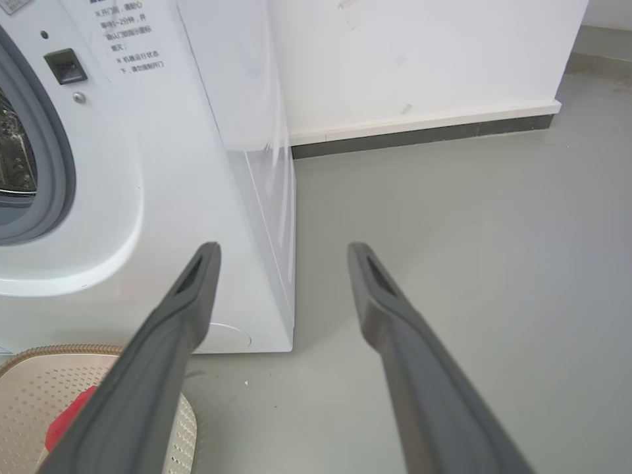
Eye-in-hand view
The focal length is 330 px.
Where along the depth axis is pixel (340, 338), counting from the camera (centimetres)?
56.9 centimetres

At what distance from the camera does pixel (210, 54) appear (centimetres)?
23.7 centimetres

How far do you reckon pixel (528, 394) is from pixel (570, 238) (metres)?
0.341 metres

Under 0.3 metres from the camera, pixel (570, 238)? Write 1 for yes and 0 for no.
0

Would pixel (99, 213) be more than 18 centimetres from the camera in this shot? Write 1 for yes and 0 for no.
1

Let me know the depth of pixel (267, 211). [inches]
15.9 inches

